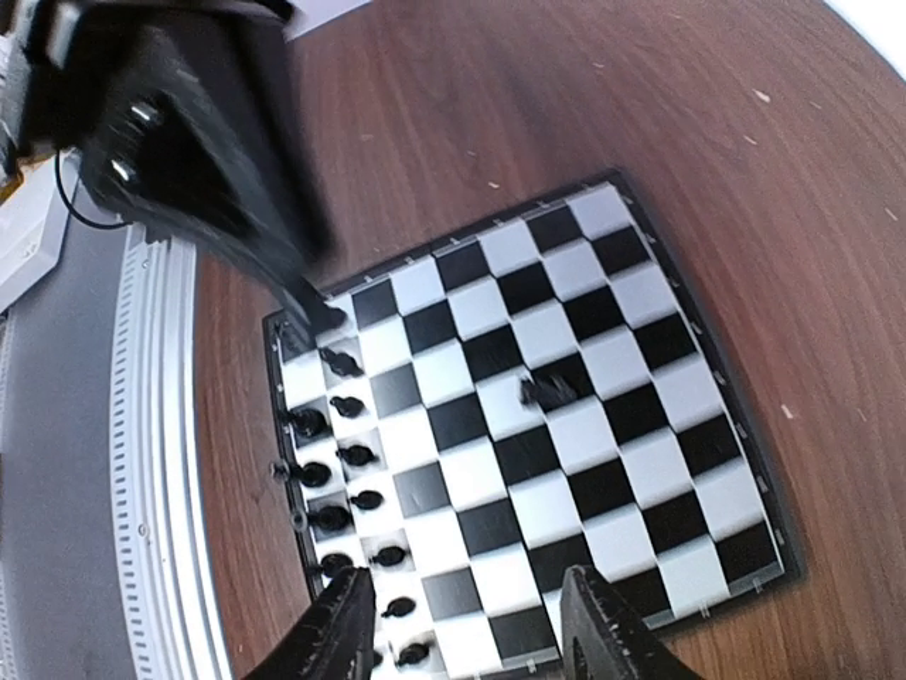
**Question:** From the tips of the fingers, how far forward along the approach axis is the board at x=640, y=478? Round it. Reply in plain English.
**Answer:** Depth-wise, along the approach, the board lies in front of the fingers by 5 inches.

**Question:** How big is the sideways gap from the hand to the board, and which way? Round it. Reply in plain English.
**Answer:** To line the gripper up with the board, it needs to move 4 inches to the right.

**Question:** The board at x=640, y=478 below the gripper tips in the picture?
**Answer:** No.

